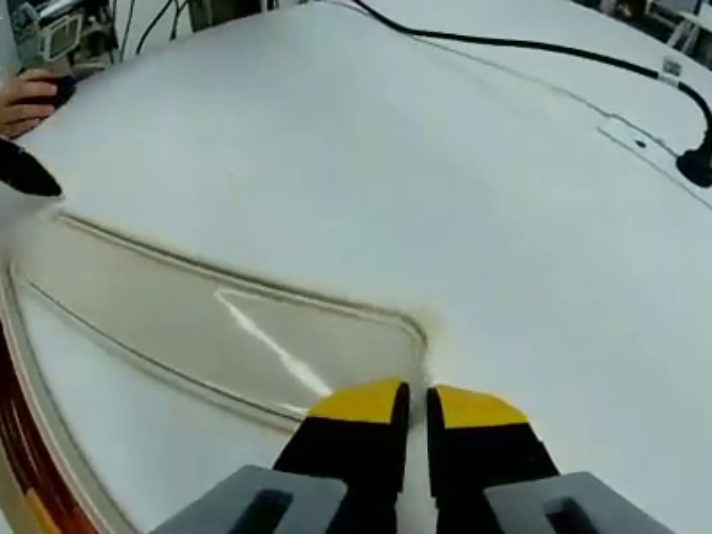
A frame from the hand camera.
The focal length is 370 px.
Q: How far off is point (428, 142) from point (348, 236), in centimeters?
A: 9.1
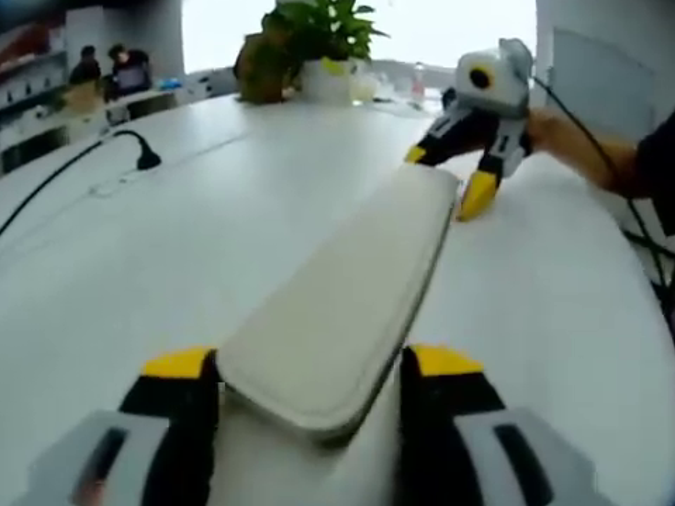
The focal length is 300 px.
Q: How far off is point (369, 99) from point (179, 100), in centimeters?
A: 264.0
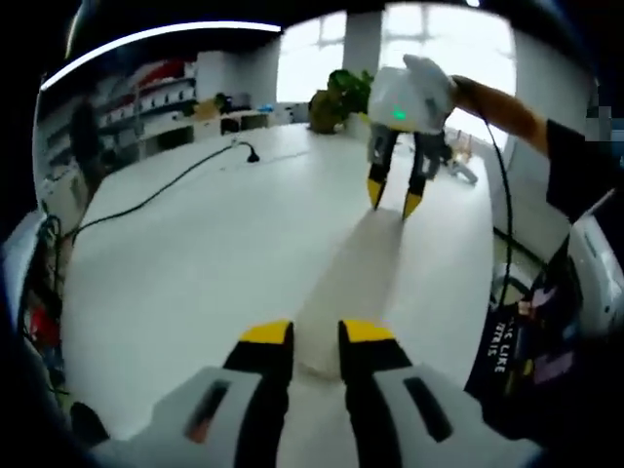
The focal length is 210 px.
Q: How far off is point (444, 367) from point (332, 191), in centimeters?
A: 34.3
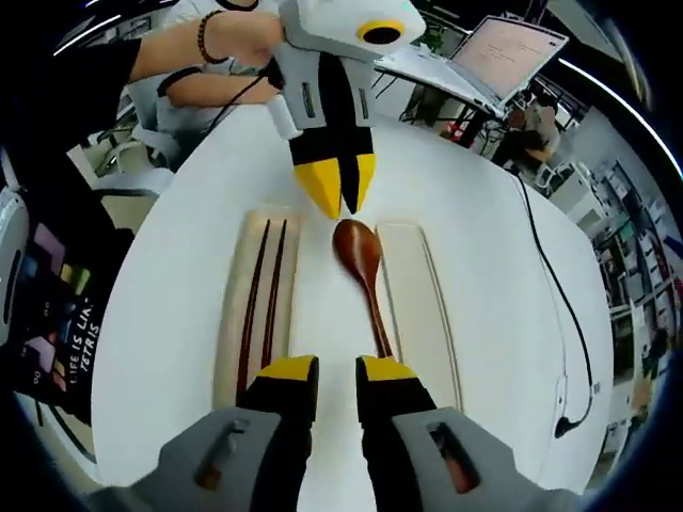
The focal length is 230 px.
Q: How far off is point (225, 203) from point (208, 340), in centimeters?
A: 13.3
